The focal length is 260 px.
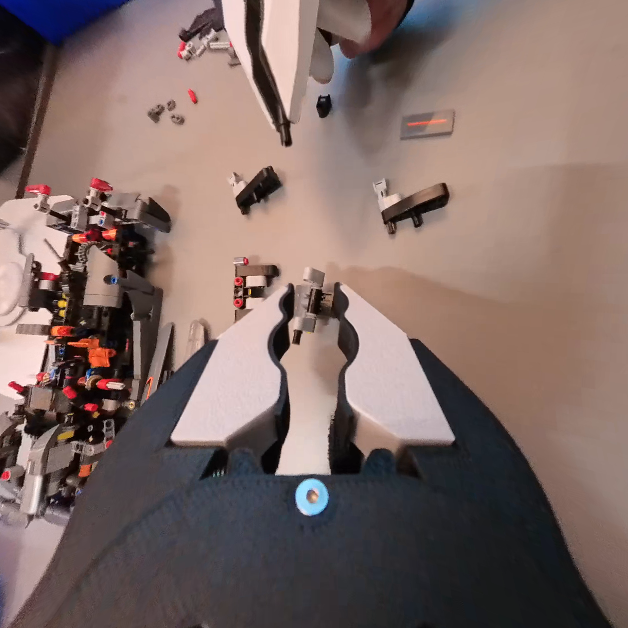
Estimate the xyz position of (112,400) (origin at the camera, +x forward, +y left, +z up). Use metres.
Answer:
(0.212, 0.162, -0.069)

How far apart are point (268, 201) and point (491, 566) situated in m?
0.225

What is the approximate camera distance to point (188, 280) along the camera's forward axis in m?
0.229

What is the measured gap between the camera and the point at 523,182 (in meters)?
0.155

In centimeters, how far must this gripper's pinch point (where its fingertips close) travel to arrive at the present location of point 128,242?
18.9

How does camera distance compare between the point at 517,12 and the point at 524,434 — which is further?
the point at 517,12

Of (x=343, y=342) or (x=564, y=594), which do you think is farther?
(x=343, y=342)

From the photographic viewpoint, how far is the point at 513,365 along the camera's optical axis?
0.474 feet

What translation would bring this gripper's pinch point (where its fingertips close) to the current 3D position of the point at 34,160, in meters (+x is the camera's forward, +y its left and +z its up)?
(0.188, 0.361, 0.183)

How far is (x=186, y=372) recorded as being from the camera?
3.17 inches

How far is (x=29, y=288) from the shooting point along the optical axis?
224mm

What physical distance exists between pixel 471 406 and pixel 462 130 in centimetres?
18.4

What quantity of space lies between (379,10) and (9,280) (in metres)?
0.429

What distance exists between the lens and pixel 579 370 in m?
0.135

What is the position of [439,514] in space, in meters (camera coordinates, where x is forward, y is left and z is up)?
(0.047, -0.022, -0.036)

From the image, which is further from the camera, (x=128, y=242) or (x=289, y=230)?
(x=128, y=242)

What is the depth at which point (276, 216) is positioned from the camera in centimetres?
20.8

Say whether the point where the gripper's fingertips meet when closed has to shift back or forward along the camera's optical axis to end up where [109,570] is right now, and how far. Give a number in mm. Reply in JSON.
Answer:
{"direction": "back", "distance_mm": 111}

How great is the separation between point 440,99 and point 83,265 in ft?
1.046

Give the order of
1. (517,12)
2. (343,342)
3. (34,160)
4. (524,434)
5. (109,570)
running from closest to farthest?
(109,570)
(343,342)
(524,434)
(517,12)
(34,160)

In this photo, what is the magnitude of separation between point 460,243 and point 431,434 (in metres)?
0.137

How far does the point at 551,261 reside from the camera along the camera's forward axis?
0.145 m

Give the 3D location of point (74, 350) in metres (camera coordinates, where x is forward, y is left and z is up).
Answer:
(0.221, 0.201, -0.031)

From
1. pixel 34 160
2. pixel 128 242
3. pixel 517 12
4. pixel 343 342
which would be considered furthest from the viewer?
pixel 34 160

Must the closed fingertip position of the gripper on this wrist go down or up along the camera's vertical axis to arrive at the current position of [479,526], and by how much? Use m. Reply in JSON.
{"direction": "down", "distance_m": 0.052}

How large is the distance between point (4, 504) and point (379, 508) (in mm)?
281

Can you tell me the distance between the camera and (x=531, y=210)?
0.152 meters
